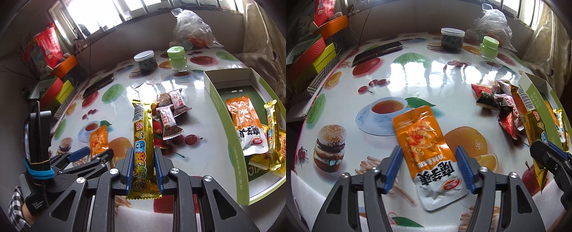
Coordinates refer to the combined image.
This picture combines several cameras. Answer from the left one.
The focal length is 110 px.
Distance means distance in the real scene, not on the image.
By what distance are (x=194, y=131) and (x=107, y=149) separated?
15.2 cm

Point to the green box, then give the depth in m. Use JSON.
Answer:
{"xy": [230, 142], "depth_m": 0.117}

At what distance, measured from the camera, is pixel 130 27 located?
0.42 metres

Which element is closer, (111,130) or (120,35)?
(111,130)

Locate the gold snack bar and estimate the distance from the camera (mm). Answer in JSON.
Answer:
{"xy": [143, 148], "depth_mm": 109}

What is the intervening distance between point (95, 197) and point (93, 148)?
0.18 meters

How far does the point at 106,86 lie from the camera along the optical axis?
1.316 ft

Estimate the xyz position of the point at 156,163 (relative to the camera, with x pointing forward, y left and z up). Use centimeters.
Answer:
(9.3, -1.2, -3.7)

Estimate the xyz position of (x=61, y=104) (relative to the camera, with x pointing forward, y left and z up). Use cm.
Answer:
(45.8, 42.5, 9.2)

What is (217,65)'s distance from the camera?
0.24 meters

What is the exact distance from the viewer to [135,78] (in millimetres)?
346

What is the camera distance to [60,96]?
44.5 cm

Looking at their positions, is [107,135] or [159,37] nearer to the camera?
[107,135]

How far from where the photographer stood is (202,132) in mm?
155

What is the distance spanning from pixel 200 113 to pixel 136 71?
0.981ft

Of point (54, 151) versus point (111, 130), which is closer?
point (111, 130)

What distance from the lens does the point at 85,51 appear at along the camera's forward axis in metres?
0.53

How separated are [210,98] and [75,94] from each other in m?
0.65

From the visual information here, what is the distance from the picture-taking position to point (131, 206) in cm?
12.5
